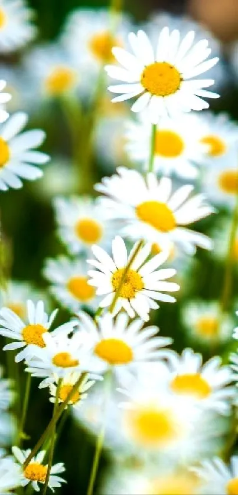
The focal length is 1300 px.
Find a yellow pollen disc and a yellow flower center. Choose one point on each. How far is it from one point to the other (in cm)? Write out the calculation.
Yellow pollen disc: pixel (191, 385), depth ≈ 41.0 cm
Yellow flower center: pixel (151, 425), depth ≈ 37.9 cm
Gap across the image ≈ 1.6 cm
Depth gap = 41.0 − 37.9 = 3.1 cm
Distance = √(gap across the image² + depth gap²) = √(1.6² + 3.1²) = 3.5 cm
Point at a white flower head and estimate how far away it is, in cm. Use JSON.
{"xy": [155, 209], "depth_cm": 41.6}
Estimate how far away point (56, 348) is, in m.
0.38
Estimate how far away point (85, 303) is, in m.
0.52
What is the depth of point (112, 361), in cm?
38.1
